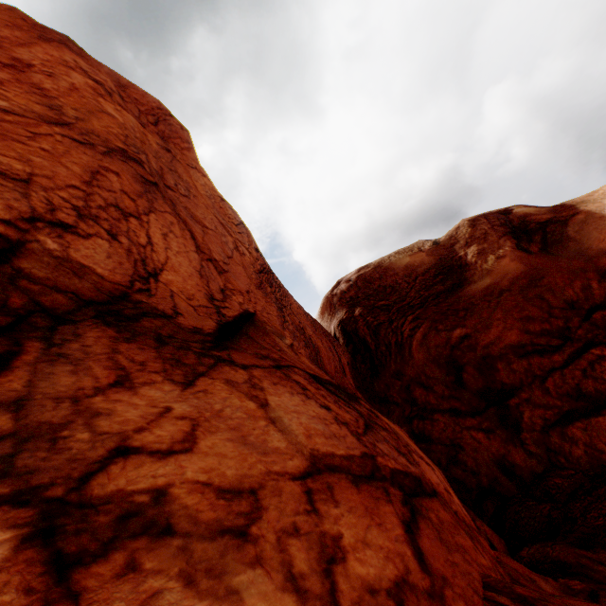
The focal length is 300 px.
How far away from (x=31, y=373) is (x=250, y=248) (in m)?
7.34

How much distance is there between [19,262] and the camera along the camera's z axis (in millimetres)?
3121

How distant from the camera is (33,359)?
2488 mm

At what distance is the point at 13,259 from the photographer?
10.2 feet

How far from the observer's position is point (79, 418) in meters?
2.09

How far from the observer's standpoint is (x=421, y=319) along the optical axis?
470 inches

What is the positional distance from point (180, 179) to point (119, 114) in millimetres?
1774

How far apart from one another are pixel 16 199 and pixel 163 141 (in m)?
5.92

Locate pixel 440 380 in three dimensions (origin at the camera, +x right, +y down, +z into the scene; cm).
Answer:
(484, 271, 1064)

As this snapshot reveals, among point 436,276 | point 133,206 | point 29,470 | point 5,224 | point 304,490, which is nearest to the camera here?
point 29,470

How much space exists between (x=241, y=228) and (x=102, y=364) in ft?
25.0

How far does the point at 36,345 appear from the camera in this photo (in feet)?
8.75

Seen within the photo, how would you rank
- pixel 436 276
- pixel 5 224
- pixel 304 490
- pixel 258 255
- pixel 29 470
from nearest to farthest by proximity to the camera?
pixel 29 470 → pixel 304 490 → pixel 5 224 → pixel 258 255 → pixel 436 276

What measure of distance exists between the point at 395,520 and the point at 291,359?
10.4 ft

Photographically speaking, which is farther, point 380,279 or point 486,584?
point 380,279

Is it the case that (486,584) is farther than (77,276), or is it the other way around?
(77,276)

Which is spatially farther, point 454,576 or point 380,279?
point 380,279

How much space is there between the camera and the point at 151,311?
13.3 ft

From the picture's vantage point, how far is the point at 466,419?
1001 centimetres

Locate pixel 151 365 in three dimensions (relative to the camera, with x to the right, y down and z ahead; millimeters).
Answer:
(-1511, 630, 3031)

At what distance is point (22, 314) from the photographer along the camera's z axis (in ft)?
9.41

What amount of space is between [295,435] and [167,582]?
1.55 metres

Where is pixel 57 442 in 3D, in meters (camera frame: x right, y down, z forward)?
(-1.52, 0.86, 1.87)
